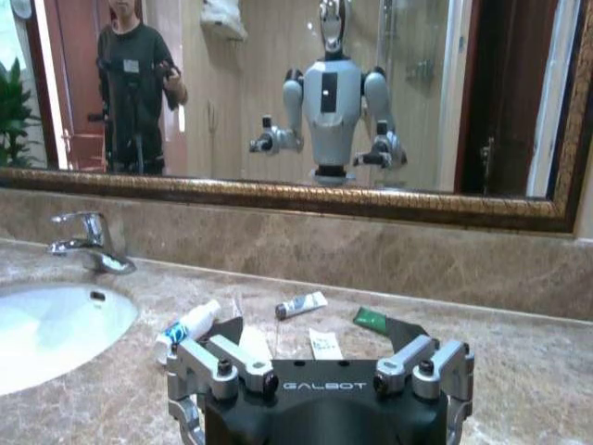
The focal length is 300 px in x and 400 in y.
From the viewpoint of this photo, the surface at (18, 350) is 541 millimetres away.
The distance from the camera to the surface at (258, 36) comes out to 2831 millimetres.
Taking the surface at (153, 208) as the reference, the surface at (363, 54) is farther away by 2008 millimetres.
